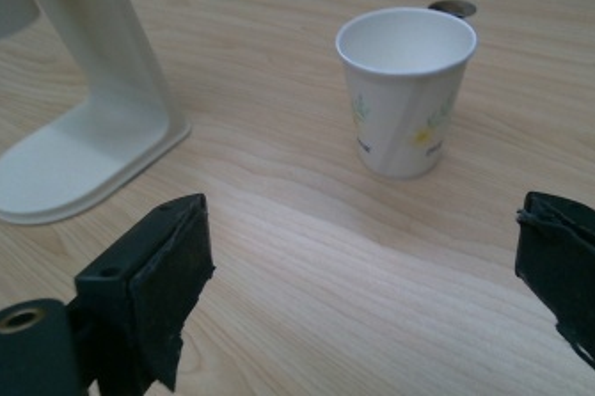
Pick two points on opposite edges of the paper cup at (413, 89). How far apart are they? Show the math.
True size ≈ 9.8 cm
Endpoints: (403, 8), (425, 172)
Size in pixels = √((425 - 403)² + (172 - 8)²) = 165 px
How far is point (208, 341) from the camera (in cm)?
18.3
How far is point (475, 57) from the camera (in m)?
0.333
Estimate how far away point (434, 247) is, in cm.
20.8
